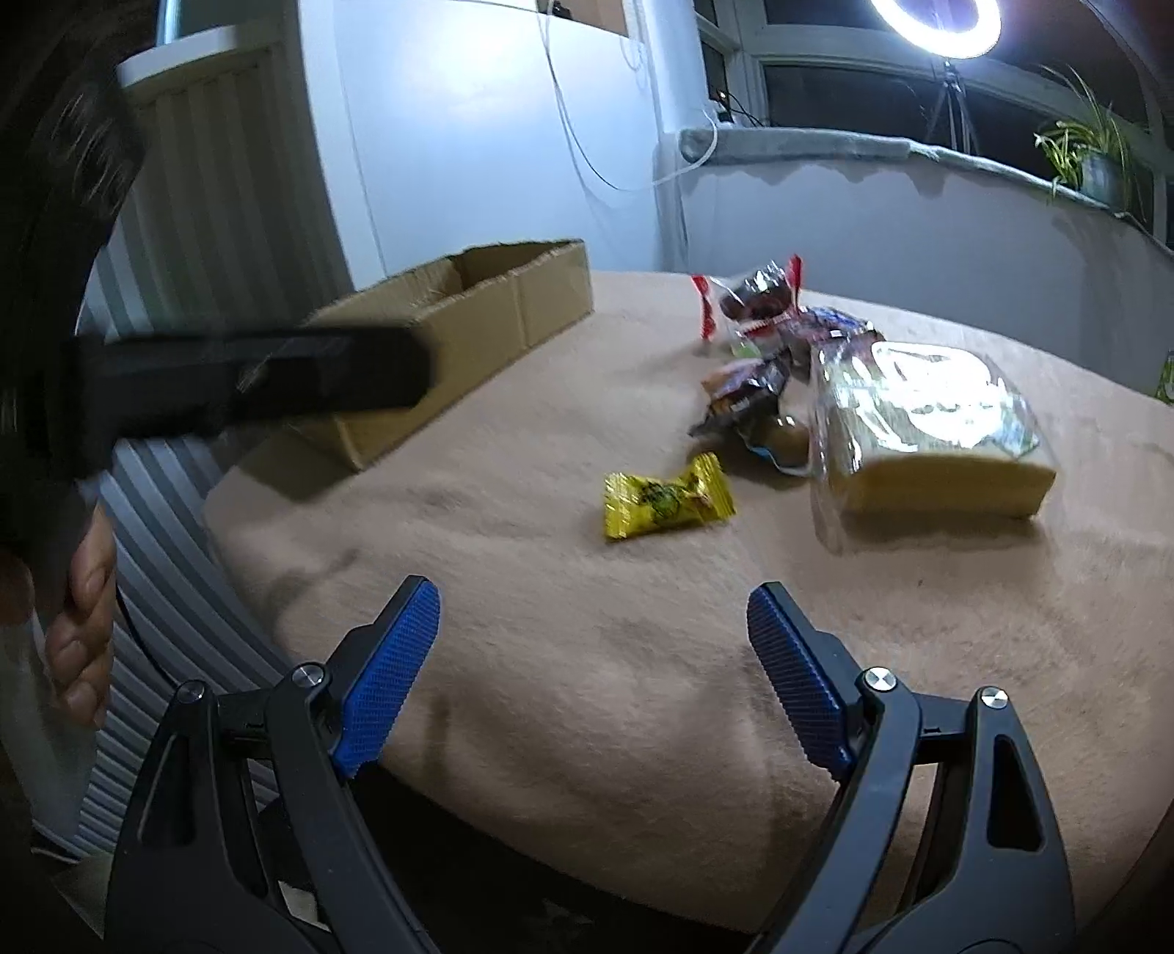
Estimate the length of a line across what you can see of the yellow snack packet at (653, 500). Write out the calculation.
Physical span ≈ 4.8 cm
Edge pixels: (603, 511), (728, 484)
Span in the image = √((728 − 603)² + (511 − 484)²) = 128 px
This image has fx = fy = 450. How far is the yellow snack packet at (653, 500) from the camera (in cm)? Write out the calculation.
Depth = focal length × physical span / span in the image = 450 × 4.8 / 128 = 16.9 cm
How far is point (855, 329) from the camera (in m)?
0.24
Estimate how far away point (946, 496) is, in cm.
13.2
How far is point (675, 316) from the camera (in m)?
0.35
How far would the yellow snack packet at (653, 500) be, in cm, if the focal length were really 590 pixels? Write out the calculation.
Depth = focal length × physical span / span in the image = 590 × 4.8 / 128 = 22.1 cm
